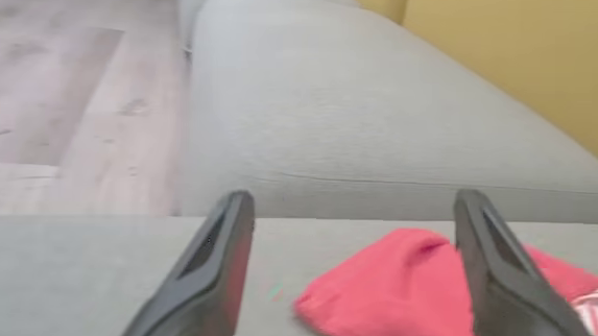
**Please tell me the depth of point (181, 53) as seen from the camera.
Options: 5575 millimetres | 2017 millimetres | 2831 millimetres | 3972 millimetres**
2017 millimetres

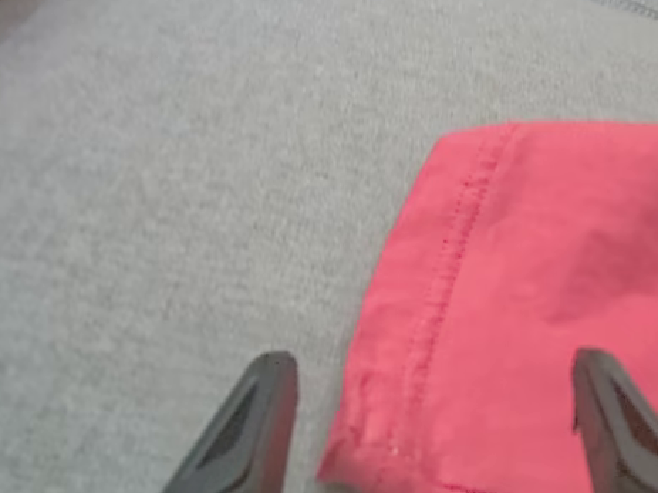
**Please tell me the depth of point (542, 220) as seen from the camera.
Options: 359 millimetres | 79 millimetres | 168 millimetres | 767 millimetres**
168 millimetres

